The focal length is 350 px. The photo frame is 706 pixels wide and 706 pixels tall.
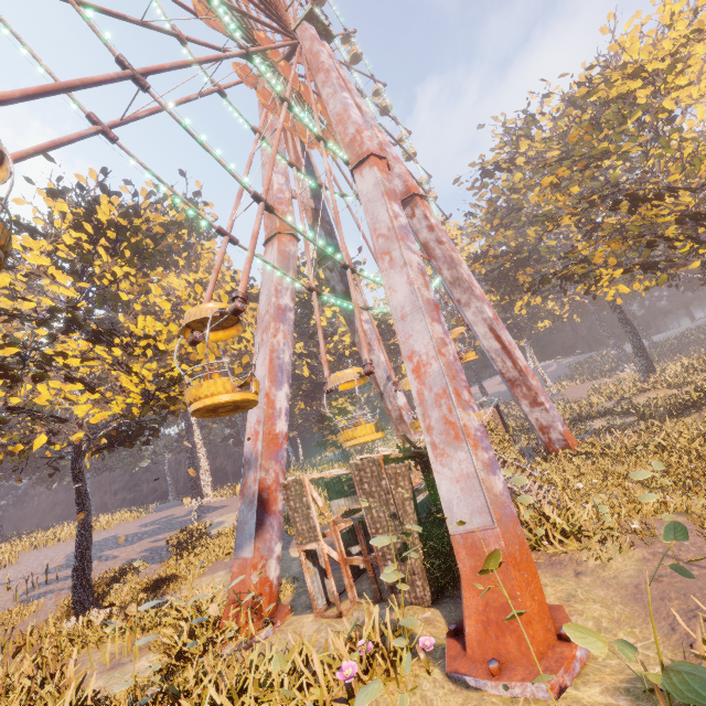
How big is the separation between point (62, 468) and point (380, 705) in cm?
6848

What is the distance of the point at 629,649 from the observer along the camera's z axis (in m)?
2.76

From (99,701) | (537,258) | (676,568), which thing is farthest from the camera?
(537,258)

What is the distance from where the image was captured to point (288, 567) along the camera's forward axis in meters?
15.4

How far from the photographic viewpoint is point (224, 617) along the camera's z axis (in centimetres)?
1120

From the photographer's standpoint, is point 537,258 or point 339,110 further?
point 537,258

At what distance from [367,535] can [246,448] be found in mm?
5875

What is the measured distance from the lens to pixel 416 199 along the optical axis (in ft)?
59.8

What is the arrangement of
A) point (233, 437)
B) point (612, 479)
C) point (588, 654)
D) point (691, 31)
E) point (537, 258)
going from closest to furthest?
point (588, 654), point (612, 479), point (691, 31), point (537, 258), point (233, 437)

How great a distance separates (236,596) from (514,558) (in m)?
8.25

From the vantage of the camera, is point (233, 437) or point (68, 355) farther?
point (233, 437)

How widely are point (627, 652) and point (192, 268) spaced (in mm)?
51524

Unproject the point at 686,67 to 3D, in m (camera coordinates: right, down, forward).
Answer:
(15.36, -13.13, 16.25)

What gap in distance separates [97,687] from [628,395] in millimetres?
36667

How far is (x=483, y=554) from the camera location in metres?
7.30

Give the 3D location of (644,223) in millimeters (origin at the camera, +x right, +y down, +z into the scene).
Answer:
(12786, -5680, 15469)

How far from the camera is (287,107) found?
52.1ft

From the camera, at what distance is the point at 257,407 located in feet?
46.1

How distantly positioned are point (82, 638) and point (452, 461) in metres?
14.1

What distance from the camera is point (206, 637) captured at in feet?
34.9

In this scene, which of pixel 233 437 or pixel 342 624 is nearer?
pixel 342 624

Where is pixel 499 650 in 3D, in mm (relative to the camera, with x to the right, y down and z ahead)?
(2643, 5376, 6383)

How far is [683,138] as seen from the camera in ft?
52.2
